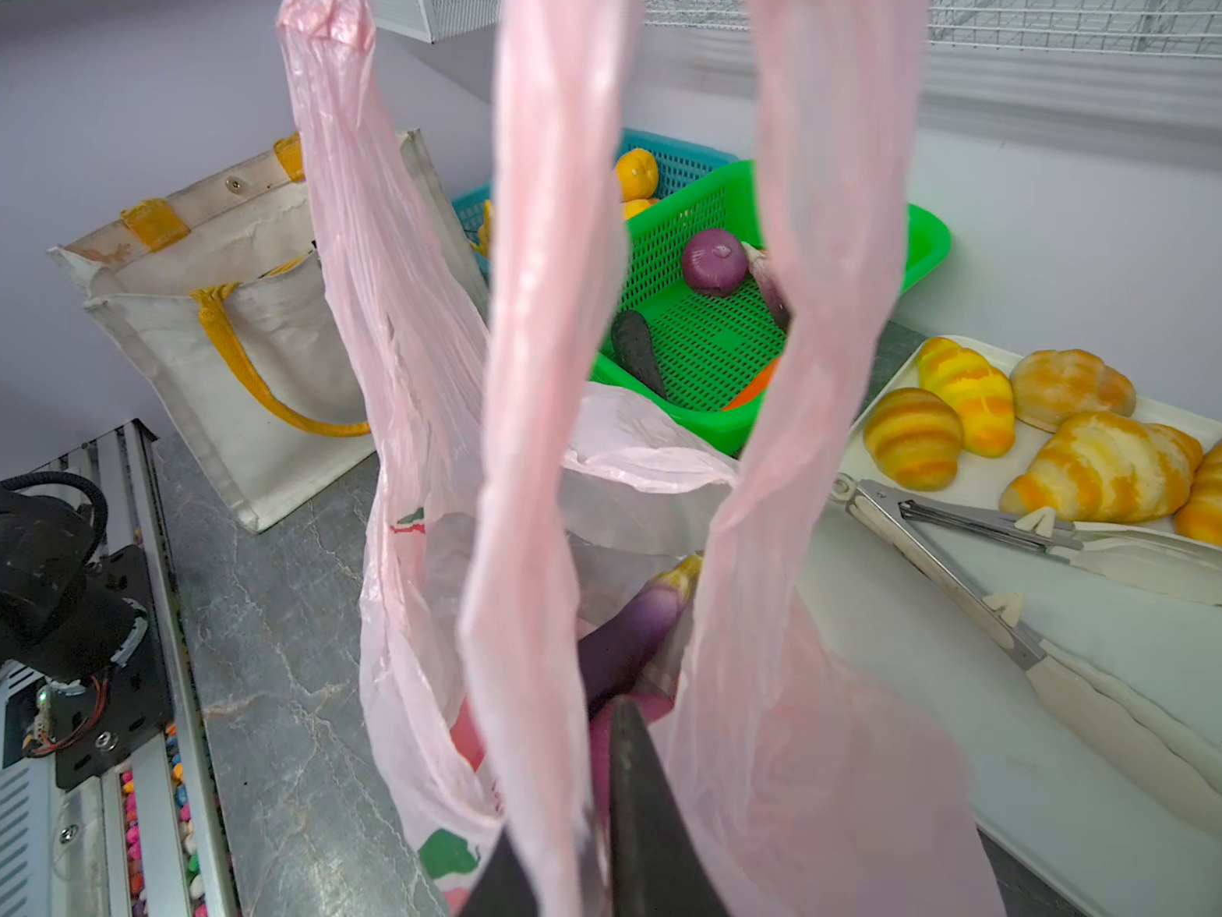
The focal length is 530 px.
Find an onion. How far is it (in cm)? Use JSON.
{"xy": [715, 262], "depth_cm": 58.0}
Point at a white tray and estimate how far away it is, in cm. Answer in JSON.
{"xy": [1208, 658], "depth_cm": 31.5}
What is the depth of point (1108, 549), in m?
0.34
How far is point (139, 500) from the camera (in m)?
0.55
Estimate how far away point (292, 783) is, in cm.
34.9
